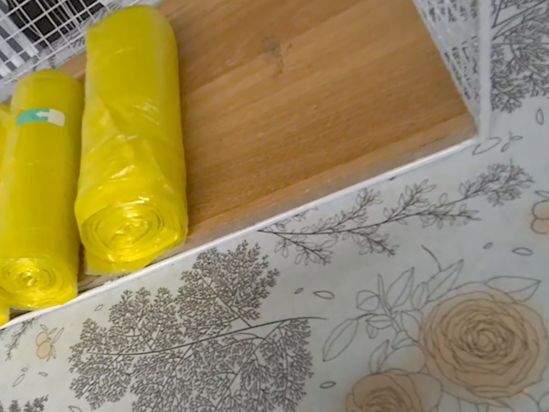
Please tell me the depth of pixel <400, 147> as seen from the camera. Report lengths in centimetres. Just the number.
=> 22.6
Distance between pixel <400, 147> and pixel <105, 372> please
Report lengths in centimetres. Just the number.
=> 17.0
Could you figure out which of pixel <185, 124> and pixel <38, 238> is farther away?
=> pixel <185, 124>
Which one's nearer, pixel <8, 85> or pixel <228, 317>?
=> pixel <228, 317>
